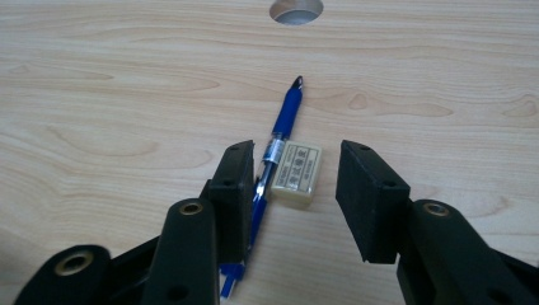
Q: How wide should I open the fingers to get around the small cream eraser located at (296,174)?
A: 0.9 inches
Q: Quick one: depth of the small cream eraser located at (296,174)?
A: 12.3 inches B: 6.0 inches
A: B
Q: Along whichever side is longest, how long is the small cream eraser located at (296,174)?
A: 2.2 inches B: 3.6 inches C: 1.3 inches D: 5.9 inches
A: C
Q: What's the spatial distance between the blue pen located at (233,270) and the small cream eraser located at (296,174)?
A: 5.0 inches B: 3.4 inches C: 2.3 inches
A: C
